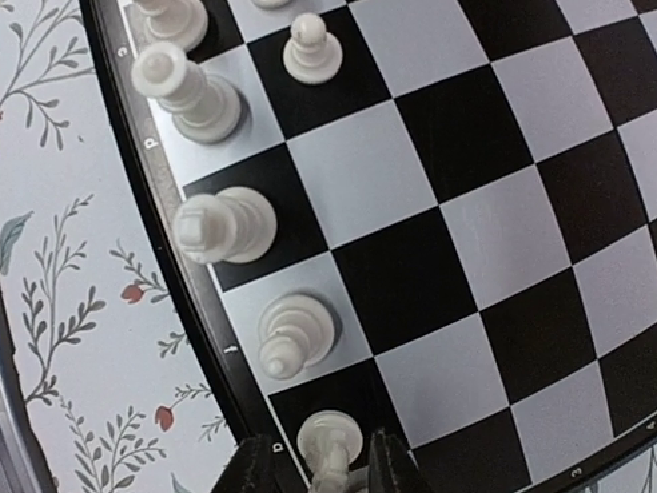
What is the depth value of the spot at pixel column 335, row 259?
0.121 m
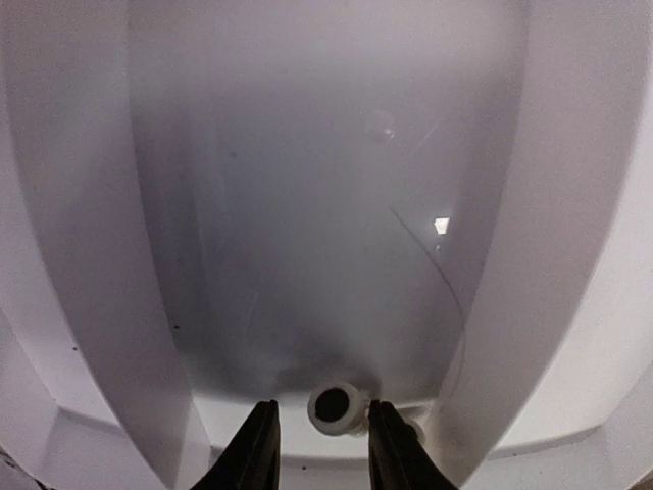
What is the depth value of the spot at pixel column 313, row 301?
0.080 m
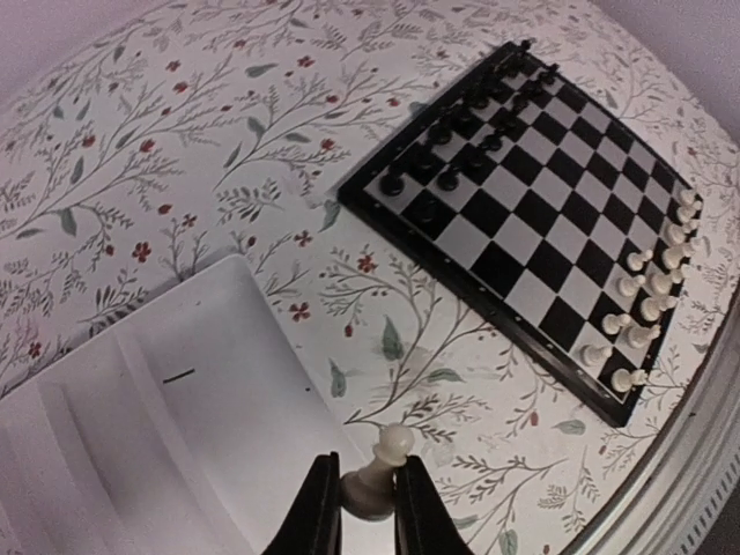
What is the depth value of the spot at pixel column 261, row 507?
0.220 m
